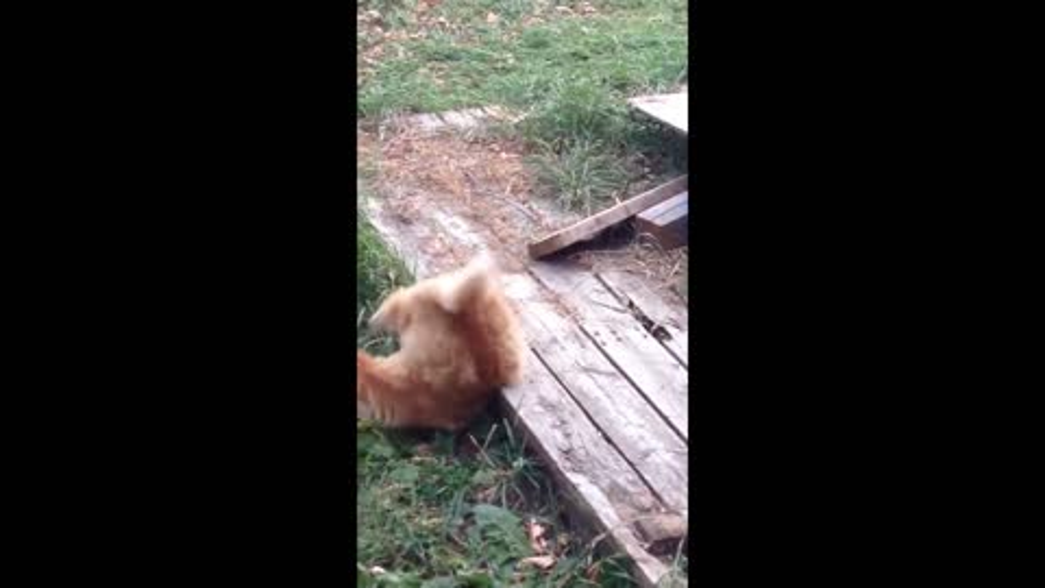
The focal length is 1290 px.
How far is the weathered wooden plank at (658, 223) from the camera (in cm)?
356.4
